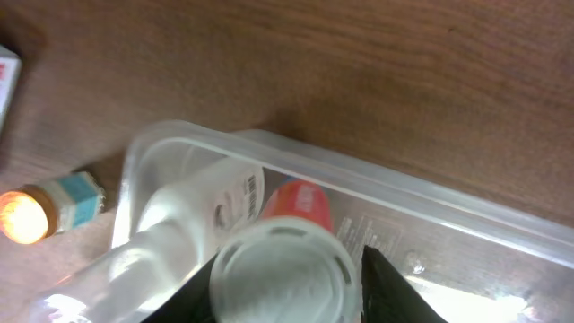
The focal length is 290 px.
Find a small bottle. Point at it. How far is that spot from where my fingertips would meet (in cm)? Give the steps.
Where the fingertips would meet: pixel (283, 267), depth: about 9.5 cm
Small bottle: pixel (48, 206), depth: about 19.6 cm
Forward = object depth - fingertip depth = 19.6 - 9.5 = 10.1 cm
Right of the fingertips: about -16.0 cm
Down from the fingertips: about -0.3 cm
Distance = sqrt(forward^2 + right^2 + down^2) = sqrt(10.1^2 + (-16.0)^2 + (-0.3)^2) = 18.9 cm
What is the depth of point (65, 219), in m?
0.21
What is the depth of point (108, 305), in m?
0.09
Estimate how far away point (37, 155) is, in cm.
24.4
